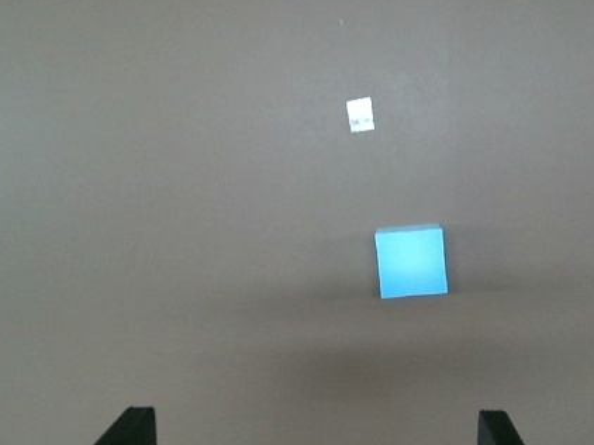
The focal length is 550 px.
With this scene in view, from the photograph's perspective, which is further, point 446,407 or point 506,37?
point 446,407

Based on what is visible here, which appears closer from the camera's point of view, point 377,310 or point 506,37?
point 506,37

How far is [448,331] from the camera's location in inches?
21.02

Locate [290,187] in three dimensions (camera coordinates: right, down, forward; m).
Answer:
(-0.005, -0.034, 0.545)

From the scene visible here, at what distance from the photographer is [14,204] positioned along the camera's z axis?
1.959ft

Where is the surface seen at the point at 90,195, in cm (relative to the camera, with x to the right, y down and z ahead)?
(-20.9, -2.8, 58.1)

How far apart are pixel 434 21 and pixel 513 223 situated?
206mm

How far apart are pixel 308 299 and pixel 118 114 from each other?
0.266 meters

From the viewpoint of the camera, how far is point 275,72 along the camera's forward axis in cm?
53.2

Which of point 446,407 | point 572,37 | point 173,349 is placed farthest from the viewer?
point 173,349

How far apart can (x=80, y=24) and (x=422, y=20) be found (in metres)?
0.337

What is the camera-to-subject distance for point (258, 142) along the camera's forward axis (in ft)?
1.786

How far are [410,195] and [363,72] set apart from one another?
0.126 meters

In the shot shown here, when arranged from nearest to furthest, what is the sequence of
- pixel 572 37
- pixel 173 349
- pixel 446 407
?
pixel 572 37, pixel 446 407, pixel 173 349

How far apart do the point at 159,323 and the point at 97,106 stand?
229 mm

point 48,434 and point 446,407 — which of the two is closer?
point 446,407

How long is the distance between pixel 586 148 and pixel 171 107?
0.405 meters

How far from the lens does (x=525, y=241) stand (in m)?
0.510

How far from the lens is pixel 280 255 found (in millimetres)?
555

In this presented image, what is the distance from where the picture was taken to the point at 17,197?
1.954 ft

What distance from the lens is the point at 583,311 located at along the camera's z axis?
0.508 meters

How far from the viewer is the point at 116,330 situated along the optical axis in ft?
1.947

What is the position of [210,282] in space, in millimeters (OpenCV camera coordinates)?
(-87, 61, 570)
